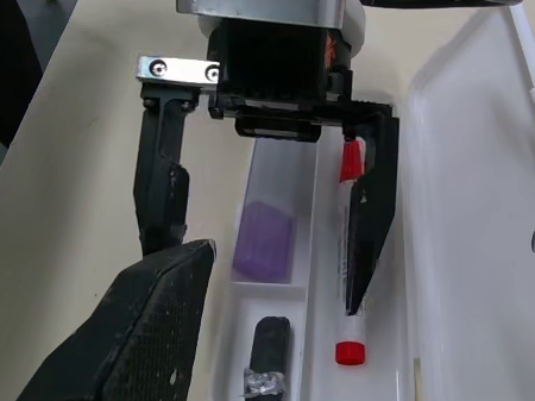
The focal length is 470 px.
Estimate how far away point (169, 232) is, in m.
0.160
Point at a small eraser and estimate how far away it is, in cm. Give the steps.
Location: (269, 358)
Edges: (250, 362), (285, 365)
Size in pixels = sqrt((285 - 250)^2 + (365 - 362)^2) = 35 px
Actual size: about 1.6 cm
Depth = focal length * actual size / size in pixels = 470 * 1.6 / 35 = 21.5 cm
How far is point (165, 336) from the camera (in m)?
0.073
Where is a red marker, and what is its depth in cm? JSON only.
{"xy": [351, 333], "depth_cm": 21.4}
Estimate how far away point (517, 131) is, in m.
0.189
